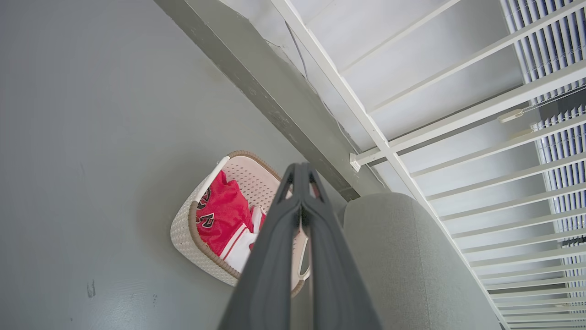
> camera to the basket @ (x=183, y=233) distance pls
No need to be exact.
14 in, roughly.
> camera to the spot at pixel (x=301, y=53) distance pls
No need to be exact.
37 in, roughly.
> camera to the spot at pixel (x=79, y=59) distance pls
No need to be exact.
16 in, roughly.
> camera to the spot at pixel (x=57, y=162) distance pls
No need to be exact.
14 in, roughly.
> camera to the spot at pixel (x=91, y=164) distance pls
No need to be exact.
15 in, roughly.
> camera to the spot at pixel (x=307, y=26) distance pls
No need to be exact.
28 in, roughly.
